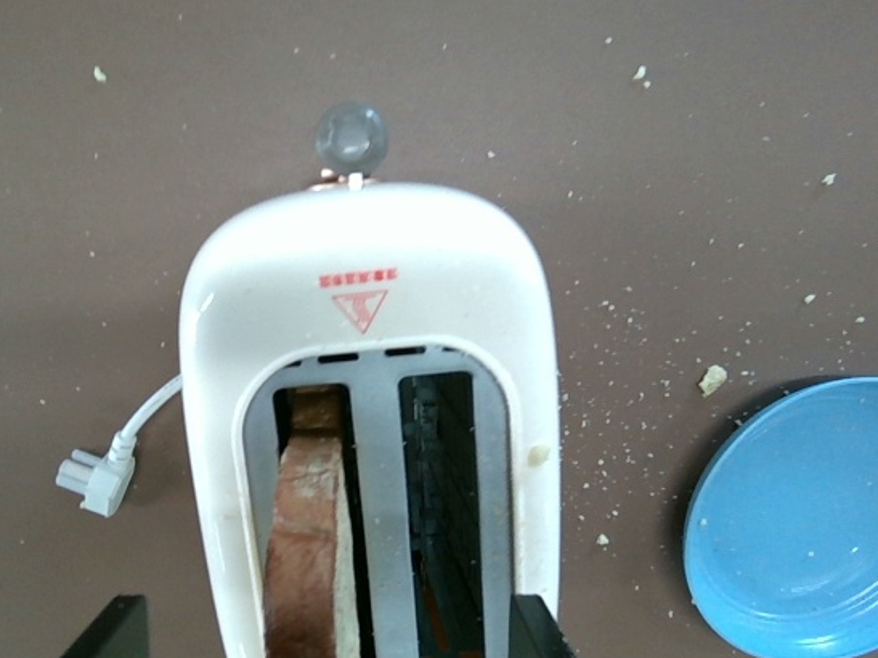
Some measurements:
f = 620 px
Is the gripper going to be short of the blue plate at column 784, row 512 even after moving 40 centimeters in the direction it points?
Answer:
no
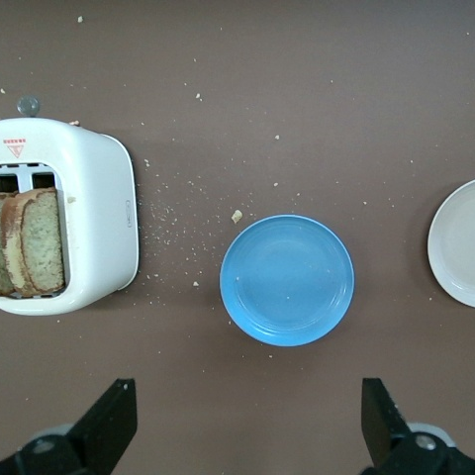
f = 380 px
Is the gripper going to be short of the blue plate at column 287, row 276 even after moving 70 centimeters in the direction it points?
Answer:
no
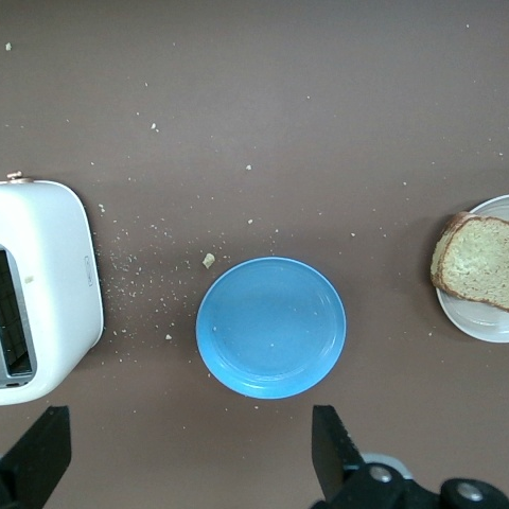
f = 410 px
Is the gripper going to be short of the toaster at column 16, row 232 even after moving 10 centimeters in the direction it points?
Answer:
yes
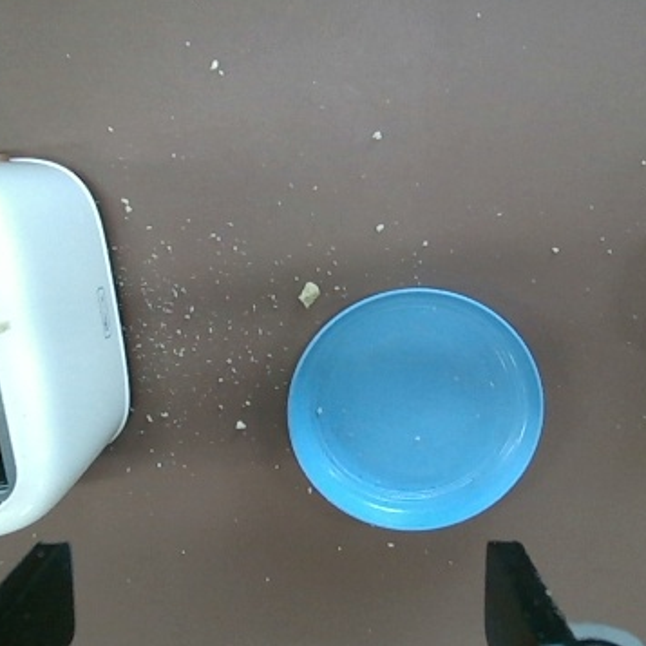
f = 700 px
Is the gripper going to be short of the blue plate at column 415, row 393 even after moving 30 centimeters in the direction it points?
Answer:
yes
